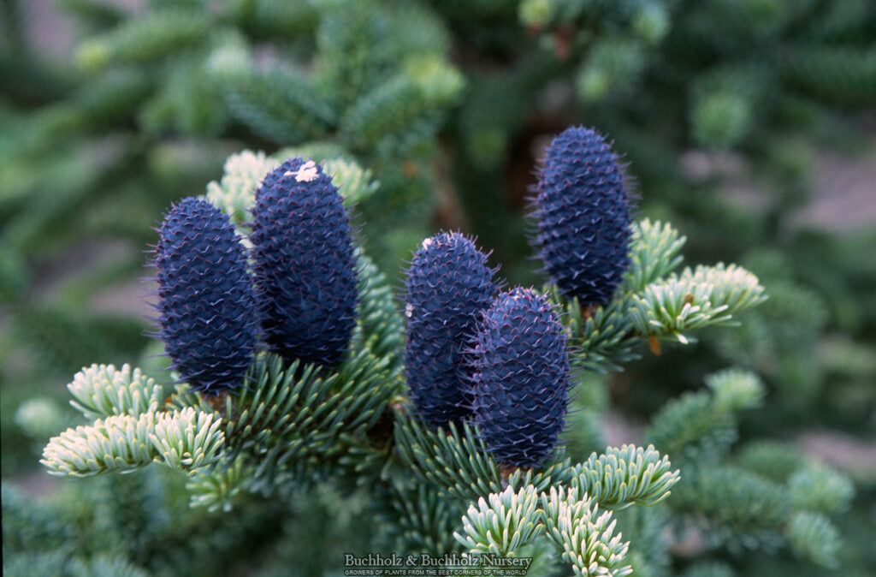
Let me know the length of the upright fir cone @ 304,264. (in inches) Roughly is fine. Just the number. 3
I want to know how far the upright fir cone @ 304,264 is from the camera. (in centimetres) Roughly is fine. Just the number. 43
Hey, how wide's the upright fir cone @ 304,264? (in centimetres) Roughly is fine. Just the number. 4
